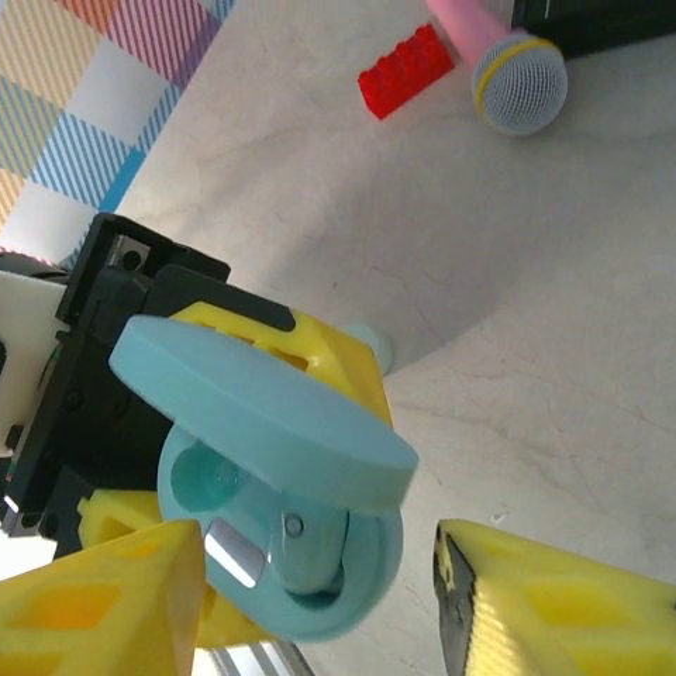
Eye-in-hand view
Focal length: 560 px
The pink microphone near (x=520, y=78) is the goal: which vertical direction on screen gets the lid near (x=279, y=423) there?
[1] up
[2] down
[1]
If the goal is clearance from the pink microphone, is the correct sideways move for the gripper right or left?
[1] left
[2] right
[1]
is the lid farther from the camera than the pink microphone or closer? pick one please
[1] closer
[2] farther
[1]
